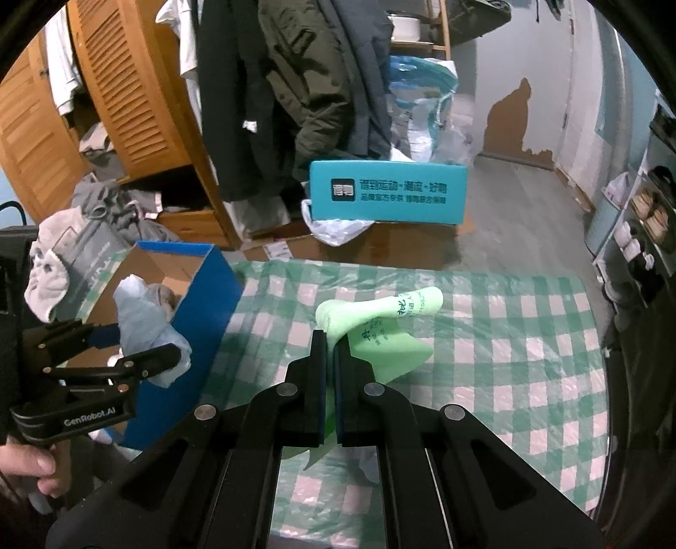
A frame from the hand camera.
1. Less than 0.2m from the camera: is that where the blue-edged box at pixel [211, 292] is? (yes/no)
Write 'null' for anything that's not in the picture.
No.
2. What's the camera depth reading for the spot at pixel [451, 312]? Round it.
Close to 0.35m.
